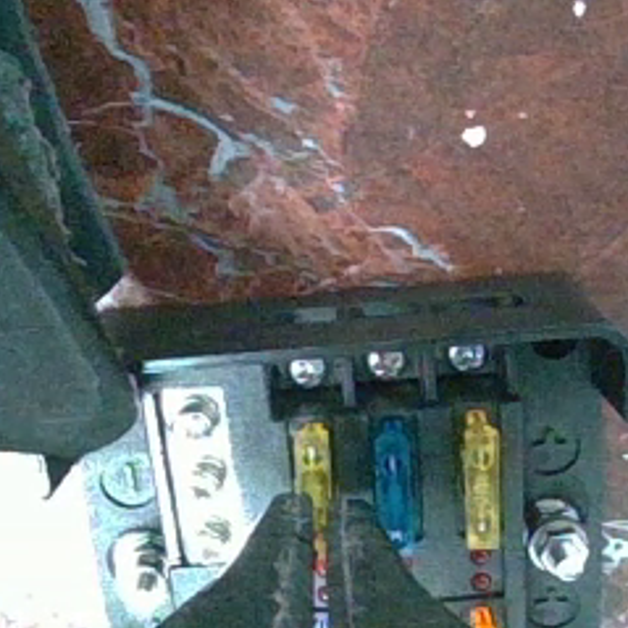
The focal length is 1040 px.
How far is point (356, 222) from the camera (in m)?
0.170
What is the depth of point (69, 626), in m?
0.197
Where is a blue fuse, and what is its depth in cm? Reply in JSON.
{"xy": [395, 434], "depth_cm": 15.2}
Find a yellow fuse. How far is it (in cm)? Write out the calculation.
Pixel: (484, 511)
Opposite edges: (482, 411), (482, 550)
Size in the image = 550 − 411 = 139 px
Real size ≈ 2.1 cm
Distance = focal length × real size ÷ size in the image = 1040 × 2.1 ÷ 139 = 15.7 cm
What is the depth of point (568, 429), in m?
0.163
